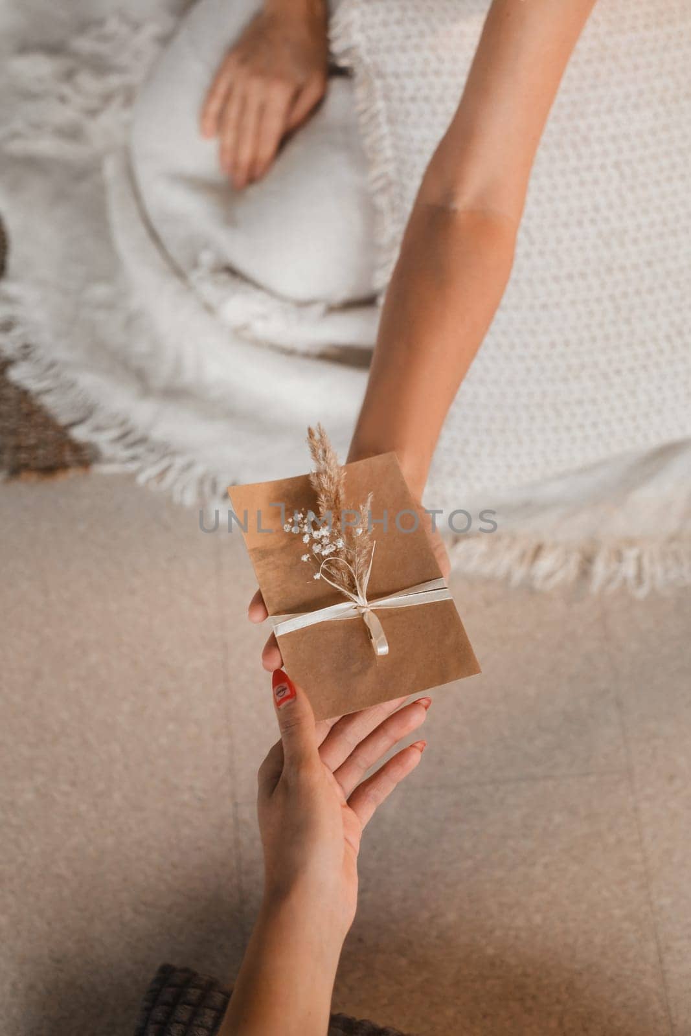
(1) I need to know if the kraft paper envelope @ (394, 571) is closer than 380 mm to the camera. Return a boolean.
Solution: False
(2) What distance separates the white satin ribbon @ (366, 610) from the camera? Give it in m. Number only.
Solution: 0.925
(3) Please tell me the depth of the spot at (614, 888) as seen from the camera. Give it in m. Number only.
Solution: 1.205
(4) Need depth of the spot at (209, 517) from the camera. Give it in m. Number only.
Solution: 1.393
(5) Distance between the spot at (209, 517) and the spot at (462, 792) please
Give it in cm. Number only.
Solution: 38.1
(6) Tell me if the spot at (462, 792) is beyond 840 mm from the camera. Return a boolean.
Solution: True
